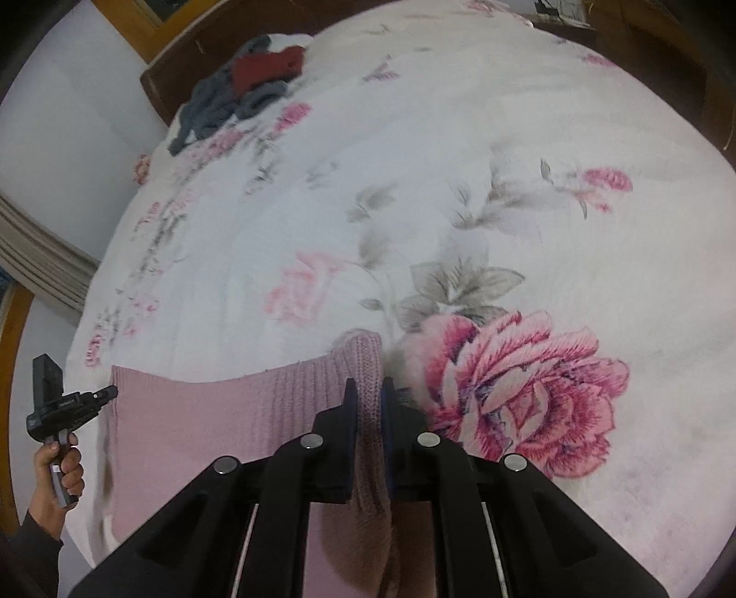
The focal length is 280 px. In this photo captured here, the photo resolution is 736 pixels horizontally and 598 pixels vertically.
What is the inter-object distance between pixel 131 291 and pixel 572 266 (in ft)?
2.355

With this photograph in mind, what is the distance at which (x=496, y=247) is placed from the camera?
6.40 inches

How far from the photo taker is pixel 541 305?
0.136 meters

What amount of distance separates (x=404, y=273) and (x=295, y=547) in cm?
16.7

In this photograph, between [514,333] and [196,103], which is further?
[196,103]

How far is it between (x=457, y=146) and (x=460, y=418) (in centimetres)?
22.5

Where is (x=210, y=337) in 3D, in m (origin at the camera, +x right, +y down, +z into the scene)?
(-0.171, 0.026, 0.268)

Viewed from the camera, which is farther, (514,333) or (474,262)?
(474,262)

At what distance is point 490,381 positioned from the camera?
0.133 metres

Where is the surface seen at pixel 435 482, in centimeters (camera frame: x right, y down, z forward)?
(1.8, 4.6, 6.5)

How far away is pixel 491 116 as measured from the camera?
21.7 cm

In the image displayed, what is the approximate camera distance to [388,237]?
0.671ft

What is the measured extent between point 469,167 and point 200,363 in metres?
0.322

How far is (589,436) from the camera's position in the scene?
96 millimetres

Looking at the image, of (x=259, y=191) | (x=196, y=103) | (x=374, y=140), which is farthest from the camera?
(x=196, y=103)

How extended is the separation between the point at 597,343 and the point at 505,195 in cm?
12.1

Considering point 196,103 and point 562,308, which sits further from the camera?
point 196,103

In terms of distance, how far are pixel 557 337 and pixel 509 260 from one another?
5.6 centimetres

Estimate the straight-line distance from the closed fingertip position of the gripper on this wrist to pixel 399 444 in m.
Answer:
0.048

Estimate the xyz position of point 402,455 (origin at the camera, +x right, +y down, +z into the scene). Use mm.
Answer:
(10, 43, 78)

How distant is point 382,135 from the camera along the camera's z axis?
27.0cm

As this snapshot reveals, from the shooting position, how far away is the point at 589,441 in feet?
0.311

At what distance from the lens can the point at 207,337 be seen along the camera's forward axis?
0.271m

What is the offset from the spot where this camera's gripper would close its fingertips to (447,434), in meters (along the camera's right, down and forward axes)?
(0.039, 0.027, 0.004)

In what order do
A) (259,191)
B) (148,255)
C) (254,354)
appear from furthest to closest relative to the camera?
1. (148,255)
2. (259,191)
3. (254,354)

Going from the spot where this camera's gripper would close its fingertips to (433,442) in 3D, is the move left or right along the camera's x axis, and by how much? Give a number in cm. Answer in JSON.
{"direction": "right", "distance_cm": 1.9}

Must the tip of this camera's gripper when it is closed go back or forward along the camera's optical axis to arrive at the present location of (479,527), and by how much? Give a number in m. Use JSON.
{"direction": "back", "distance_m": 0.084}
